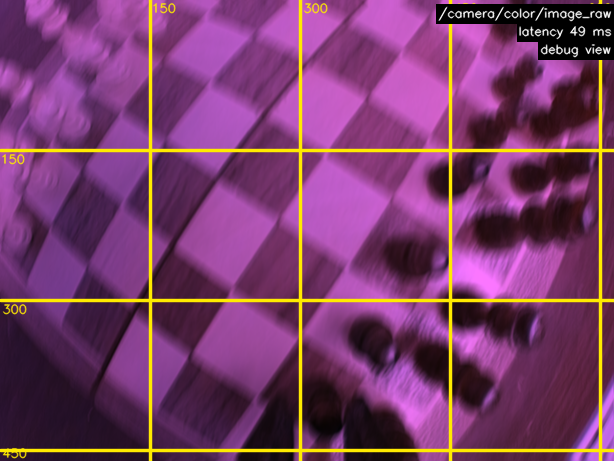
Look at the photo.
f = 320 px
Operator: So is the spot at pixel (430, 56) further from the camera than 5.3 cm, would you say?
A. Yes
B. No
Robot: A. Yes
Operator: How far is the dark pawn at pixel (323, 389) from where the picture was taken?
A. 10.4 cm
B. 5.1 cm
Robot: A. 10.4 cm
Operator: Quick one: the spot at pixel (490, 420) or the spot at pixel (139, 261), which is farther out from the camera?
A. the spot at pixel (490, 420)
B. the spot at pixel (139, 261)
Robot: A. the spot at pixel (490, 420)
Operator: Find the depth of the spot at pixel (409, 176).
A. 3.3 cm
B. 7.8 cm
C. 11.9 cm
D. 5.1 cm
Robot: C. 11.9 cm
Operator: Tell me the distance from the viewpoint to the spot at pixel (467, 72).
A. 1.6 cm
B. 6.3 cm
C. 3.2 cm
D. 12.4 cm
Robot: D. 12.4 cm
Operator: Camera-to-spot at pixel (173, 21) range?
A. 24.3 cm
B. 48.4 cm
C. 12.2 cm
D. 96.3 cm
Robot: C. 12.2 cm
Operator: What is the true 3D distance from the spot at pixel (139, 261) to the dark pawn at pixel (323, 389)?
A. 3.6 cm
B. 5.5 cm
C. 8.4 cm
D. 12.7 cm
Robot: C. 8.4 cm
